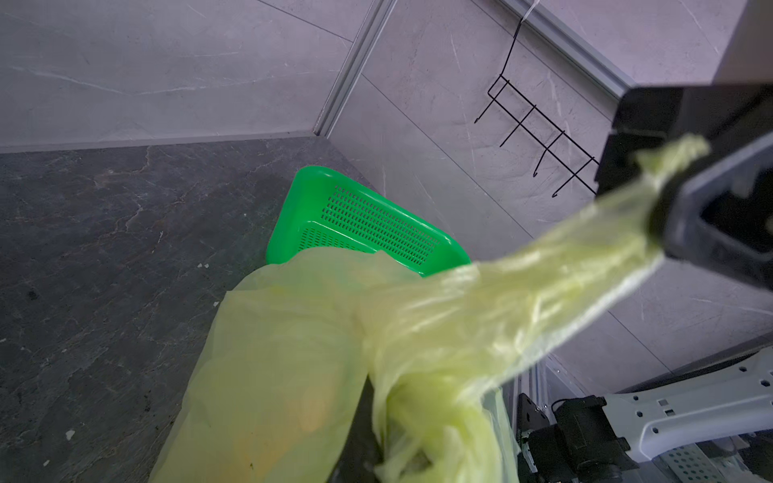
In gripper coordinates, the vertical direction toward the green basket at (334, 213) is down.
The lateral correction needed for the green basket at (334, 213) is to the left.
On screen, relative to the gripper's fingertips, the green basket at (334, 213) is higher.
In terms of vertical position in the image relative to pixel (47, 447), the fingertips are further up.
